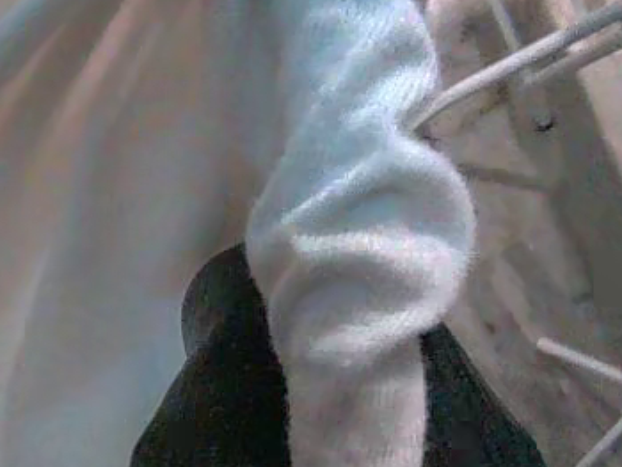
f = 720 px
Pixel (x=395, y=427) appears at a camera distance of 57 mm.
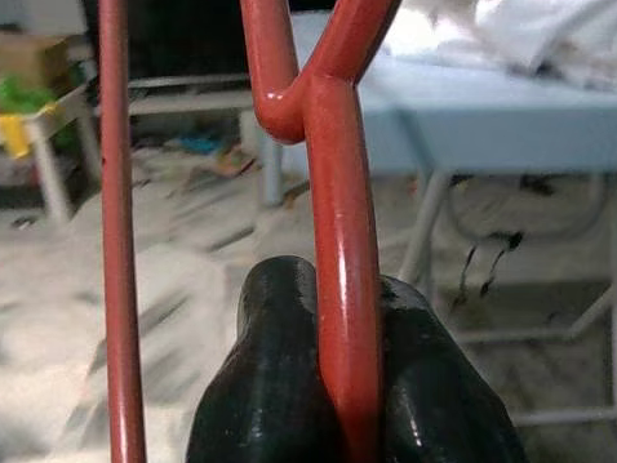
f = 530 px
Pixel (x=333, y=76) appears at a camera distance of 70 mm.
